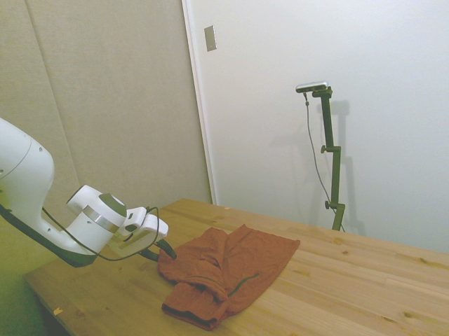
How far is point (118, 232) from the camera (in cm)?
75.9
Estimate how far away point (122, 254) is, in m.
0.86
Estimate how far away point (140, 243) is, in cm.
81.6
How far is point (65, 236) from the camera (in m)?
0.62
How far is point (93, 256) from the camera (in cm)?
65.5
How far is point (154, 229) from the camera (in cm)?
76.8
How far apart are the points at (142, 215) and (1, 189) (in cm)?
34.4
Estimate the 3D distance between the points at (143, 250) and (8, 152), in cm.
50.0
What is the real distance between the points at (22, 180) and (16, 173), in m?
0.02
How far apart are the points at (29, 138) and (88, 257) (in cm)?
30.3
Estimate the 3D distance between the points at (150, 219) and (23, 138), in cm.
38.4
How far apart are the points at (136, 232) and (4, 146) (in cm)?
40.7
